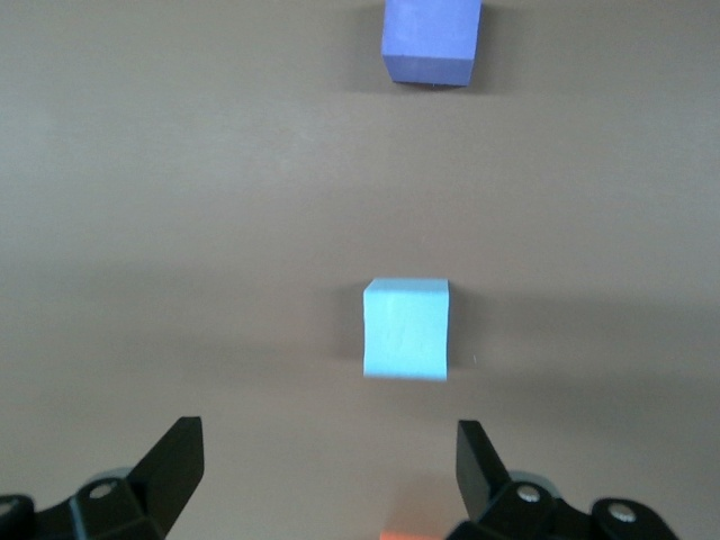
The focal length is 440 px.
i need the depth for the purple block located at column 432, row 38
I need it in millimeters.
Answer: Approx. 276 mm.
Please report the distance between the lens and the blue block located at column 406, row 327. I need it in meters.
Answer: Approx. 0.302 m.
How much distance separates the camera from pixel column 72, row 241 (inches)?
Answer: Approx. 15.8 in.
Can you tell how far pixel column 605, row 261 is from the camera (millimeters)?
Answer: Approx. 331 mm.
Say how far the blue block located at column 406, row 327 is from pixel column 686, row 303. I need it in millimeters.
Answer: Approx. 216 mm.
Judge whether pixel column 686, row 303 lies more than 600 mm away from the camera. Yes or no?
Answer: No.
